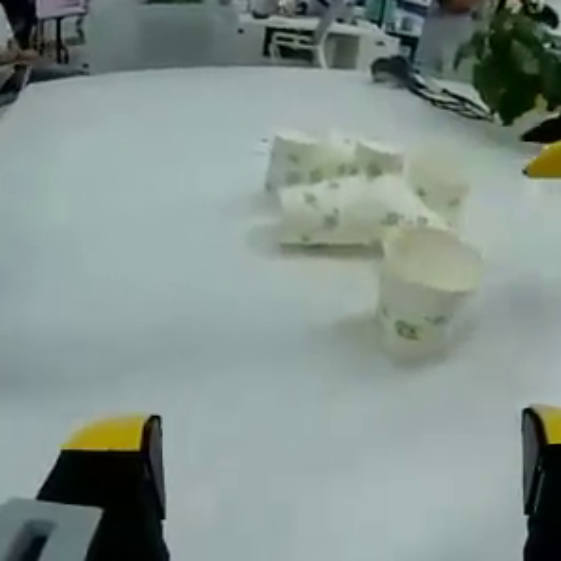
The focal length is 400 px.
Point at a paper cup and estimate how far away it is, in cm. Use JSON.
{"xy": [431, 271], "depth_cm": 26.0}
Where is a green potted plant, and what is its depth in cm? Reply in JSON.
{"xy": [524, 63], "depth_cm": 69.3}
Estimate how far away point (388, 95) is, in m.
1.039
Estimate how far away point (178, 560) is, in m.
0.142
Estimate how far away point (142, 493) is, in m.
0.063
